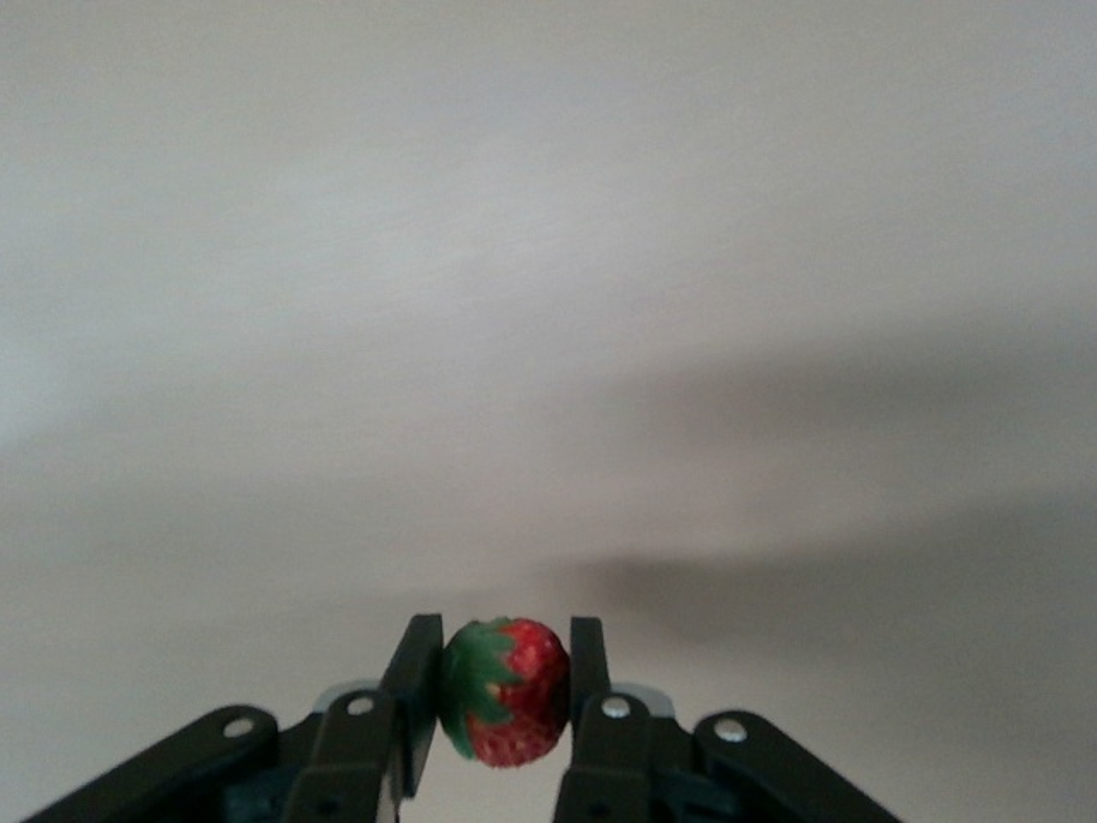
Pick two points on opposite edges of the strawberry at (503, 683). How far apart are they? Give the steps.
Real size ≈ 2.9 cm
Edge pixels: (503, 618), (503, 765)
Apparent size = 765 - 618 = 147 px
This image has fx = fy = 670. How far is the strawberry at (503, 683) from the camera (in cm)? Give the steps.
Depth = focal length · real size / apparent size = 670 · 2.9 / 147 = 13.2 cm
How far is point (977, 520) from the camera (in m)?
0.20
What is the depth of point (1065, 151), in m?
0.18
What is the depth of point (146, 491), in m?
0.26
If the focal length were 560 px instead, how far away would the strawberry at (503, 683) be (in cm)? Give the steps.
Depth = focal length · real size / apparent size = 560 · 2.9 / 147 = 11.0 cm
